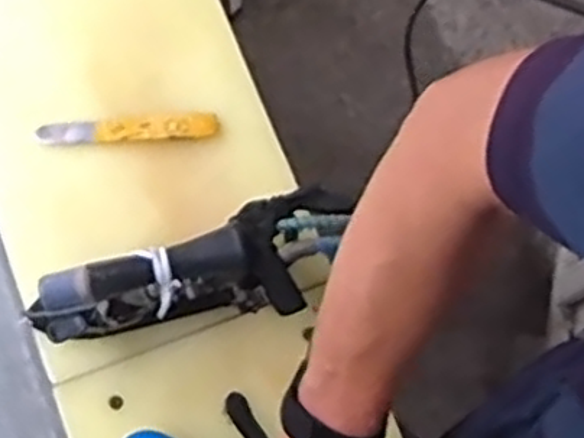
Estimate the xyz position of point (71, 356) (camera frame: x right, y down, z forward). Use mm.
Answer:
(-188, 117, 763)

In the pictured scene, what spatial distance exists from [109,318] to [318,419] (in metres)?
0.272

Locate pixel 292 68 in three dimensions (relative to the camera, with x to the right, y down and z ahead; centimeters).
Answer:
(0.2, -27.9, 166.2)

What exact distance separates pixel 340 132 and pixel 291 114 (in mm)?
103

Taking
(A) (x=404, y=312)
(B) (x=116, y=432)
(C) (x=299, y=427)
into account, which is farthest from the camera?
(B) (x=116, y=432)

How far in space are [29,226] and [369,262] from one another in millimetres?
417

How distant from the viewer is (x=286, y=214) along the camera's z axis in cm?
76.4

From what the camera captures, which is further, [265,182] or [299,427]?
[265,182]

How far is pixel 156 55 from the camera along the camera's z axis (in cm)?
86.4

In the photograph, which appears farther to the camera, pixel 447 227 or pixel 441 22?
pixel 441 22

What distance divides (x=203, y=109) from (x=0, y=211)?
0.680 feet

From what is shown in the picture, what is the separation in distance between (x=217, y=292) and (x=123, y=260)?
0.102 meters

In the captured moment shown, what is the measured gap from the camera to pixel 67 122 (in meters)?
0.836

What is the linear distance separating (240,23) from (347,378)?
122.4cm

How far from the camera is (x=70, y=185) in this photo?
0.789 m

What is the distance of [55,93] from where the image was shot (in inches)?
33.16

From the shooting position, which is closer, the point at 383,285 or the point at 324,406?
the point at 383,285

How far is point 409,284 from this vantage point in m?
0.453

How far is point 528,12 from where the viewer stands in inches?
70.61

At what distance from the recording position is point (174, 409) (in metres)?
0.775

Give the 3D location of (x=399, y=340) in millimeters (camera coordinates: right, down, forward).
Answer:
(58, 65, 475)

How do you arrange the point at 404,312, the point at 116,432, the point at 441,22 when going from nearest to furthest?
the point at 404,312 → the point at 116,432 → the point at 441,22

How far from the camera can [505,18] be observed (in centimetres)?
178.6
